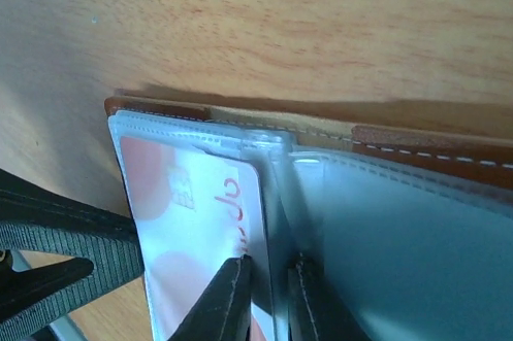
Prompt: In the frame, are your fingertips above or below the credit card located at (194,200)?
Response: below

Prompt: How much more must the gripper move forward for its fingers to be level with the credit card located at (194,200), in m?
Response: around 0.011 m

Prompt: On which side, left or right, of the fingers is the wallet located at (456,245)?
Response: right

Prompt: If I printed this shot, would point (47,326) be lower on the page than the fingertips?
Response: yes

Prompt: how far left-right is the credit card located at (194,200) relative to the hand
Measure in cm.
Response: left 1.8 cm

